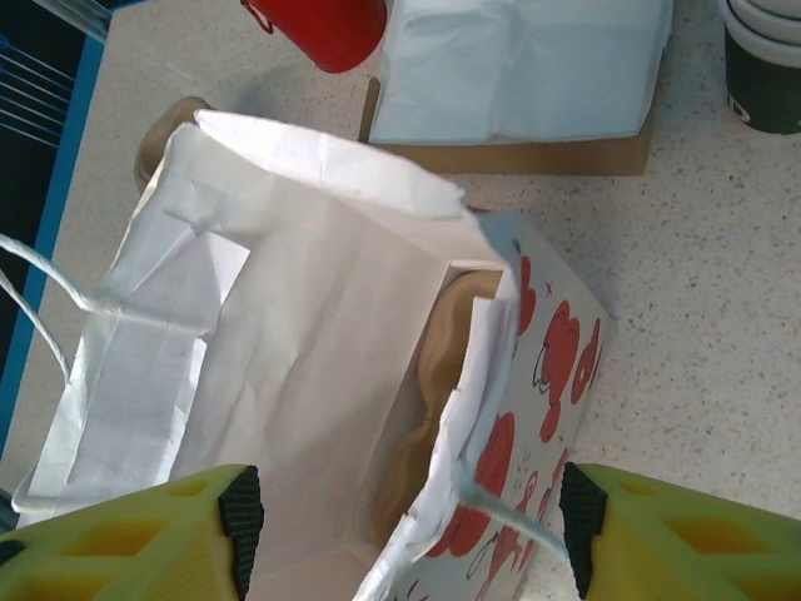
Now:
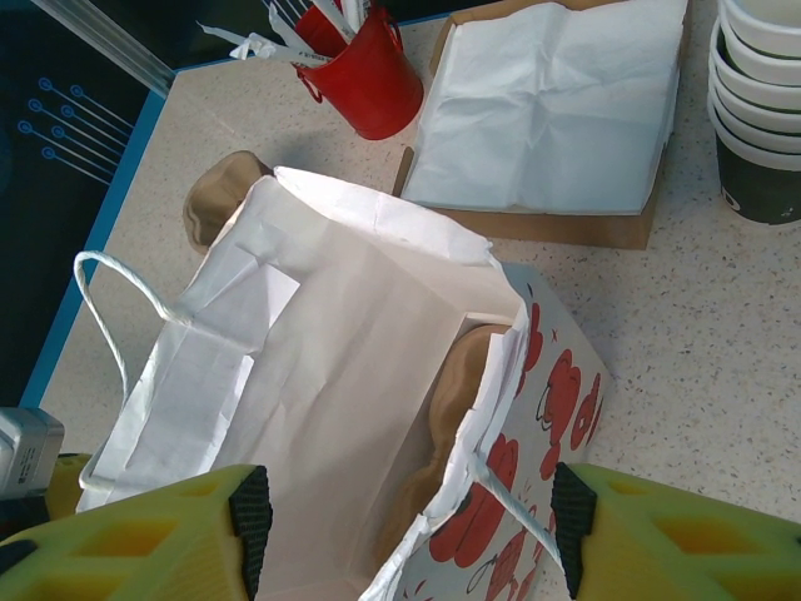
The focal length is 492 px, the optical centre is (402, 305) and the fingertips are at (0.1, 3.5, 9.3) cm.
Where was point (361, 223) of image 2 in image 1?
[305, 174]
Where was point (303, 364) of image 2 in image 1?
[268, 340]
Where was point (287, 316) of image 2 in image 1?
[240, 288]
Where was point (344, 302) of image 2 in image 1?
[308, 265]
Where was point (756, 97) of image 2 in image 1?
out of view
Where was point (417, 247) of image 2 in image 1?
[373, 200]
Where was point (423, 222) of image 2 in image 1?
[378, 168]
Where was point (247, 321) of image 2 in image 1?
[192, 299]
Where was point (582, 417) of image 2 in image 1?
[582, 368]
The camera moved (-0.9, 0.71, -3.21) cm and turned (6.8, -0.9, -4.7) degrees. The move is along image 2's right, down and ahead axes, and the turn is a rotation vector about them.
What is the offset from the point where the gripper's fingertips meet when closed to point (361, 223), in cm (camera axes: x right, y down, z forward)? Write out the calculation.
Match in image 1: (305, 174)
Lens distortion: small
Corrected for the turn = (305, 174) rotated by (-6.8, 0.9, 4.7) degrees = (324, 228)
Parallax in x = 324 − 361 = -37 px
Pixels from centre = 324 − 402 = -78 px
Depth = (focal length × move right − pixels from centre × move ahead) ÷ parallax = (492 × (-0.9) − (-78) × (-3.21)) ÷ (-37) = (-442.8 − 250.38) ÷ (-37) = -693.18 ÷ (-37) = 18.7 cm
Right of the camera = (x − centre x) × depth ÷ focal length = (361 − 402) × 18.7 ÷ 492 = -1.6 cm
Down from the camera = (y − centre y) × depth ÷ focal length = (223 − 305) × 18.7 ÷ 492 = -3.1 cm
Offset = (right, down, depth) − fingertips = (-1.6, -3.1, 18.7) − (0.1, 3.5, 9.3) = (-1.7, -6.6, 9.4) cm
If I closed now, would that point be between the fingertips? no
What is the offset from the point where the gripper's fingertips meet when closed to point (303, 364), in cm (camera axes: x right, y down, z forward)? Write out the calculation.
Match in image 1: (268, 340)
Lens distortion: small
Corrected for the turn = (268, 340) rotated by (-6.8, 0.9, 4.7) degrees = (270, 388)
Parallax in x = 270 − 303 = -33 px
Pixels from centre = 270 − 402 = -132 px
Depth = (focal length × move right − pixels from centre × move ahead) ÷ parallax = (492 × (-0.9) − (-132) × (-3.21)) ÷ (-33) = (-442.8 − 423.72) ÷ (-33) = -866.52 ÷ (-33) = 26.3 cm
Right of the camera = (x − centre x) × depth ÷ focal length = (303 − 402) × 26.3 ÷ 492 = -5.3 cm
Down from the camera = (y − centre y) × depth ÷ focal length = (364 − 305) × 26.3 ÷ 492 = 3.2 cm
Offset = (right, down, depth) − fingertips = (-5.3, 3.2, 26.3) − (0.1, 3.5, 9.3) = (-5.4, -0.3, 17.0) cm
If I closed now, would that point be between the fingertips? no
